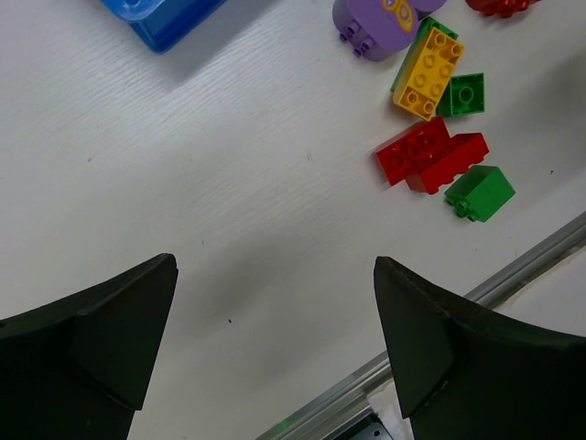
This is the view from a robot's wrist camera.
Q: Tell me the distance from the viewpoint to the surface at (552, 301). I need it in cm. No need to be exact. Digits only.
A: 38
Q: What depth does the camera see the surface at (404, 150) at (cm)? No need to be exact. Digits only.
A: 30
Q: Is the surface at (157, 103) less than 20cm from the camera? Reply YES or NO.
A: NO.
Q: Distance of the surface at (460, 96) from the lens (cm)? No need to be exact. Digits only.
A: 30
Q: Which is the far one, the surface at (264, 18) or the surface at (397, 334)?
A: surface at (264, 18)
